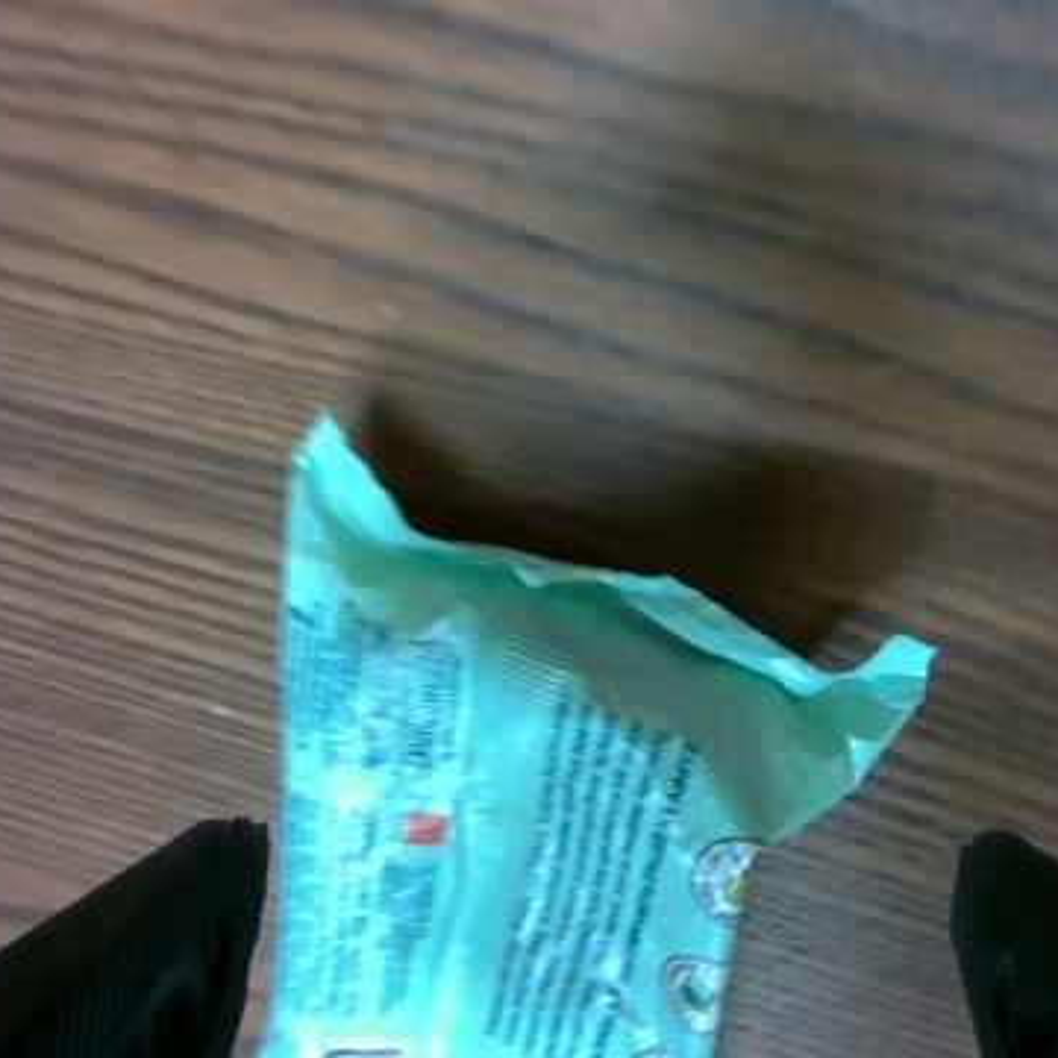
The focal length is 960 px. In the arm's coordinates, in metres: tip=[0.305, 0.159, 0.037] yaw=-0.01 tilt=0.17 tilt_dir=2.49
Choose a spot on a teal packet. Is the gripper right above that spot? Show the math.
Teal packet: pixel (556, 747)
Spot straight below the gripper: (633, 768)
Error right in the image ≈ -0.010 m
Error up in the image ≈ 0.002 m
Image right, in the arm's axes = (cos(yaw), sin(yaw)) = (cos(-0.01), sin(-0.01)) = (1.000, -0.010)
Image up, in the arm's axes = (-sin(yaw), cos(yaw)) = (0.010, 1.000)
Move = error right * image right + error up * image up = -0.010 * (1.000, -0.010) + 0.002 * (0.010, 1.000) = (-0.010, 0.002) m
Target = tip + move = (0.305, 0.159) + (-0.010, 0.002) = (0.295, 0.161) m
Length of the move = sqrt((-0.010)^2 + 0.002^2) = 0.010 m
Lined up (within 0.02 m)? 0.010 < 0.02, so yes
